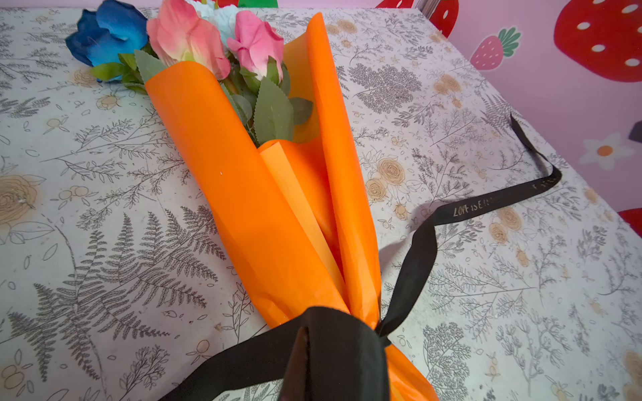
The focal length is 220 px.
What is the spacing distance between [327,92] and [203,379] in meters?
0.218

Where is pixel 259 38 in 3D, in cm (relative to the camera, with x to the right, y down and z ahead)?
(-4.9, -15.1, 21.1)

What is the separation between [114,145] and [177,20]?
12.4cm

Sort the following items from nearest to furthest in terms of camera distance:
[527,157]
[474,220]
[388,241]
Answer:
[388,241]
[474,220]
[527,157]

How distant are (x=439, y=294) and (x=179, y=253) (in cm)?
25.6

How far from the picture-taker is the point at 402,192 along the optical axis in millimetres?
283

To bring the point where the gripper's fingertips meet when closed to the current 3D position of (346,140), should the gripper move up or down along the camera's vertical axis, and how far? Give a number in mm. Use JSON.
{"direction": "up", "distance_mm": 105}

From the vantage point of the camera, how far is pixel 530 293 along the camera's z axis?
0.881 ft

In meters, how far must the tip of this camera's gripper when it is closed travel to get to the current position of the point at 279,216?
0.093

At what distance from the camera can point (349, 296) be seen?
0.165 meters

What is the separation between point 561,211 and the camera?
0.351 m

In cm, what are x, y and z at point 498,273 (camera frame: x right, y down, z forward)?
(22.4, 7.0, 26.8)

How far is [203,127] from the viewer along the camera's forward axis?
18.4cm

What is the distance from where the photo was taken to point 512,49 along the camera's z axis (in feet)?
1.564

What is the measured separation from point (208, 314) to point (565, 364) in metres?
0.368

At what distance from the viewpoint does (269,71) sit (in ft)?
0.721

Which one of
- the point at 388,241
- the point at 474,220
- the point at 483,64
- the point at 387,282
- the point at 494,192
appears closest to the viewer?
the point at 387,282

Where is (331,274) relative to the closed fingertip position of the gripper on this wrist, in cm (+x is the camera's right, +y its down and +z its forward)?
(1.6, -0.4, 8.2)

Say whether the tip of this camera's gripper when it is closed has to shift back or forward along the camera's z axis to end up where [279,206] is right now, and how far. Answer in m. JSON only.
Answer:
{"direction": "forward", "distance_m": 0.079}

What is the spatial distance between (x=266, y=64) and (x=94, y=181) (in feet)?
0.604

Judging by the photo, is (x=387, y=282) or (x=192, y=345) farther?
(x=387, y=282)

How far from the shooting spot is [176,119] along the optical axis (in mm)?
192

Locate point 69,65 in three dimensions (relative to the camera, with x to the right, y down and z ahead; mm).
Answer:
(-258, -145, 239)

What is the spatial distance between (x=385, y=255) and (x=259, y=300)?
13.9 cm

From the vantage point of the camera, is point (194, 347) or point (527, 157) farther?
point (527, 157)

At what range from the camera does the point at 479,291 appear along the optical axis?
0.251 m

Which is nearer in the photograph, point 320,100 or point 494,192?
point 320,100
